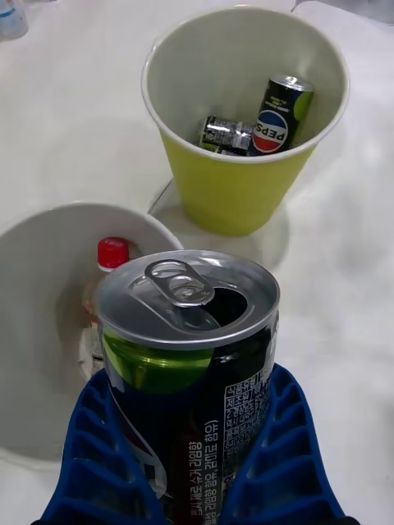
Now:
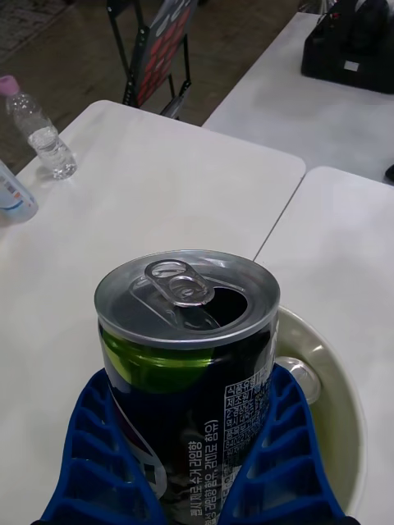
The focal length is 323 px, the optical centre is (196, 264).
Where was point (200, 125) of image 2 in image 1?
hidden
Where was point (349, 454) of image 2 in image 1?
[335, 103]
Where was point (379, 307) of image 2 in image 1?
[351, 110]
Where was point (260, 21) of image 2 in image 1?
out of view
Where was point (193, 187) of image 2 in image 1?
[189, 14]
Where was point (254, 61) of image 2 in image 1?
out of view
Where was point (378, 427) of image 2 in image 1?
[343, 190]
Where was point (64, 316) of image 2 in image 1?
[70, 118]
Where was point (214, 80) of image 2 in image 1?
out of view
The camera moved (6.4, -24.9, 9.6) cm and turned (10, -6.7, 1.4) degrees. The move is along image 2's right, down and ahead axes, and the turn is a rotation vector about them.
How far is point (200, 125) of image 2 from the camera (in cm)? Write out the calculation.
In image 1: hidden, so can't triangulate
Depth ≈ 200.0 cm
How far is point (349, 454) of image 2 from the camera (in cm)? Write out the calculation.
In image 1: (335, 103)
Lens distortion: small
Without the rotation = (335, 103) rotated by (-10, 6.7, -1.4) degrees = (367, 158)
Parallax in y = 158 − 454 = -296 px
Pixels from centre = 158 − 264 = -106 px
Depth = (focal length × move down − pixels from centre × move ahead) ÷ parallax = (323 × (-24.9) − (-106) × 9.6) ÷ (-296) = (-8042.7 − (-1017.6)) ÷ (-296) = -7025.1 ÷ (-296) = 23.7 cm
